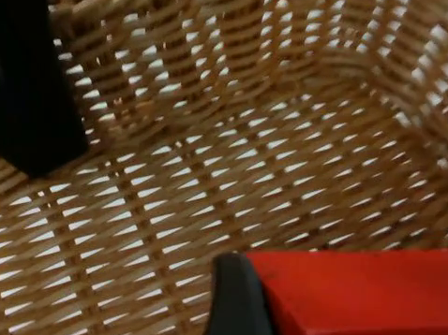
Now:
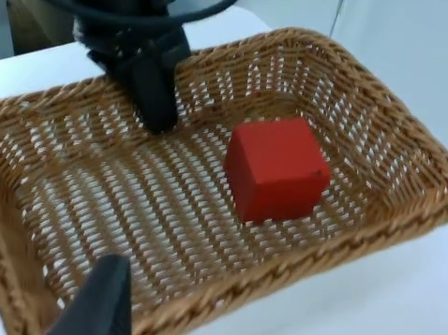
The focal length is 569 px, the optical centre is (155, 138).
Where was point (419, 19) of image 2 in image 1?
out of view
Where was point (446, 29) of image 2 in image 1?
out of view
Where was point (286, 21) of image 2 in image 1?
out of view
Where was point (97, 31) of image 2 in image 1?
out of view
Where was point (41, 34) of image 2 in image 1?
out of view
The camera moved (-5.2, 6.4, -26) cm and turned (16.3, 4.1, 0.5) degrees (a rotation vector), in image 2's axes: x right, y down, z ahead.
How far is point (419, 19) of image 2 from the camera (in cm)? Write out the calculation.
Same point in image 1: out of view, so can't triangulate
Depth by eye ≈ 68.8 cm
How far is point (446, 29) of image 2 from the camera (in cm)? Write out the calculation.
Same point in image 1: out of view, so can't triangulate
Depth by eye ≈ 66.0 cm
